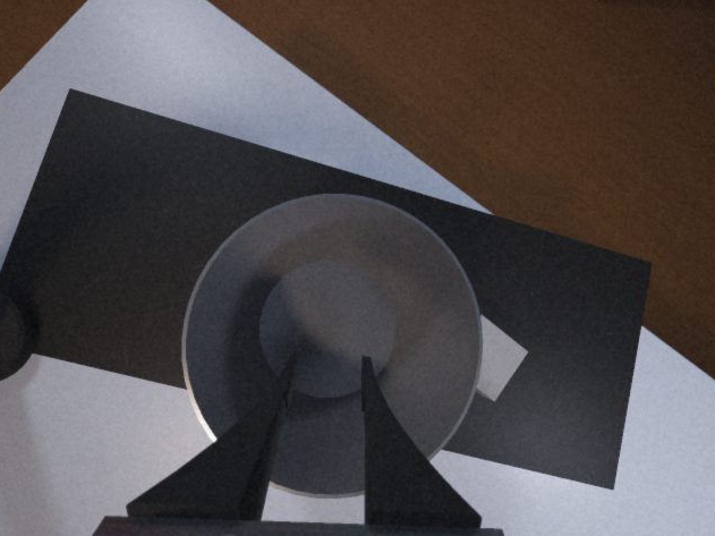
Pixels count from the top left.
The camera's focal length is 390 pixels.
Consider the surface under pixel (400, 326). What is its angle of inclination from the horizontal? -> about 69°
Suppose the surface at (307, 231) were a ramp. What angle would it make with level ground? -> about 81°
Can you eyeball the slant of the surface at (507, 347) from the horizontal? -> about 0°
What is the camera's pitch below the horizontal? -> about 81°
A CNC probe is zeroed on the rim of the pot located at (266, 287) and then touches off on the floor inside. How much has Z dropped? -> about 15.0 cm
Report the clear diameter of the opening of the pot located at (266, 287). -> about 18.4 cm
